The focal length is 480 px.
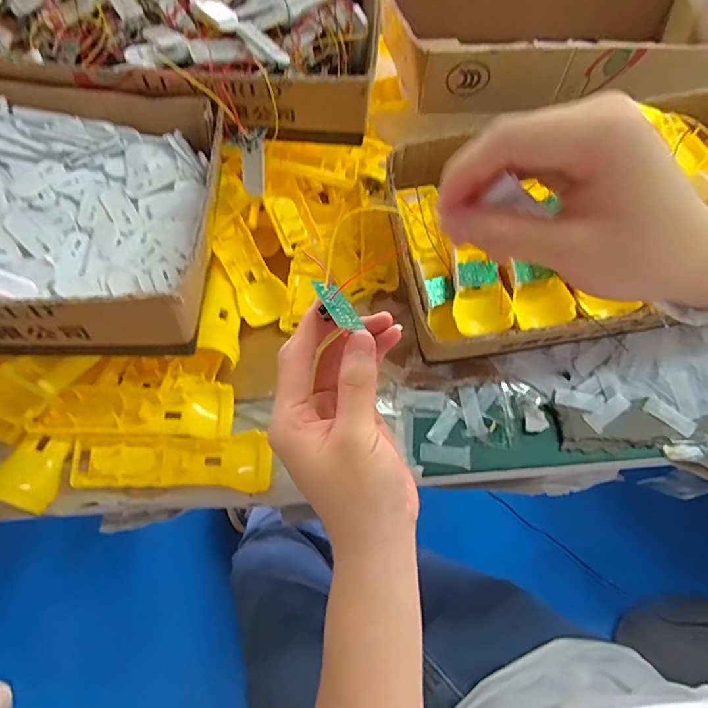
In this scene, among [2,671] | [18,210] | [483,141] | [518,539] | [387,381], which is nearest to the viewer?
[483,141]

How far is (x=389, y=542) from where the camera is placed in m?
0.255

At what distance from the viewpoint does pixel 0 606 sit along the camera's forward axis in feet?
3.140

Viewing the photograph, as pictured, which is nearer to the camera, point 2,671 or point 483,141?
point 483,141

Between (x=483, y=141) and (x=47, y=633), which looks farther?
(x=47, y=633)

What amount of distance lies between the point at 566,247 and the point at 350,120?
317mm

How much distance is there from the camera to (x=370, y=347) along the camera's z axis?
0.875 feet

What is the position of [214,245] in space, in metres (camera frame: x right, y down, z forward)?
(-0.145, -0.113, 0.504)

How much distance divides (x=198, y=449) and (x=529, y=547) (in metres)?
1.010

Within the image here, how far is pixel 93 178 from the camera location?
0.403m

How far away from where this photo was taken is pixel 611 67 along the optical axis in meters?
0.544

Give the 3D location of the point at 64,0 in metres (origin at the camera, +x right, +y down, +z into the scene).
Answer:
(-0.284, -0.346, 0.475)

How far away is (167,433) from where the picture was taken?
0.419 m

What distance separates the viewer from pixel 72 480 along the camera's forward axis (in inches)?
16.11

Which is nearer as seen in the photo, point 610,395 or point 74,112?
point 74,112

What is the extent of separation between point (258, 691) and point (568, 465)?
44.5 cm

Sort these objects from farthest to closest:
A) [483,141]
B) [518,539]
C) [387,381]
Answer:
1. [518,539]
2. [387,381]
3. [483,141]

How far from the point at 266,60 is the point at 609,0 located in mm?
549

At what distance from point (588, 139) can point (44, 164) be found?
40.4 cm

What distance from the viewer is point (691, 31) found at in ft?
2.249

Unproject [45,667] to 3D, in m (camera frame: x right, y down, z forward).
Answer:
(-0.637, 0.647, 0.999)

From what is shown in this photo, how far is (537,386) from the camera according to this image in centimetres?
49.6

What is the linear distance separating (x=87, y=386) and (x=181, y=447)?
9.8 centimetres
